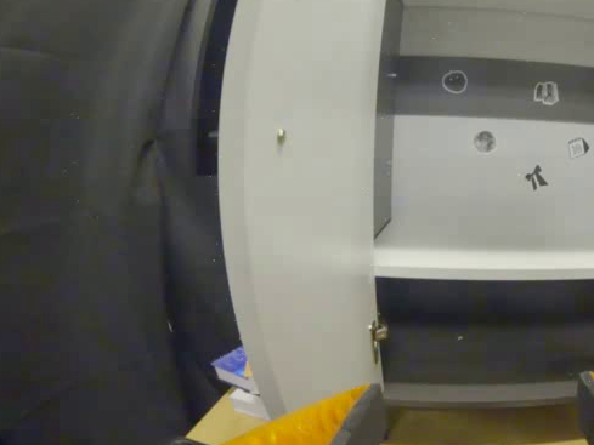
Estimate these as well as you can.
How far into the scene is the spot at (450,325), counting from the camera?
59.7 cm
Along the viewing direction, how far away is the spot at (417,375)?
47.6 cm
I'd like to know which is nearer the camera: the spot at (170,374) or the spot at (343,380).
the spot at (343,380)
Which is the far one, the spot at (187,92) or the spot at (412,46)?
the spot at (187,92)
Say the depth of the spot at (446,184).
61.8 cm
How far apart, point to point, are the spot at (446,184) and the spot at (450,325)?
27.6 cm
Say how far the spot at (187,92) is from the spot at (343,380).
85.1 cm
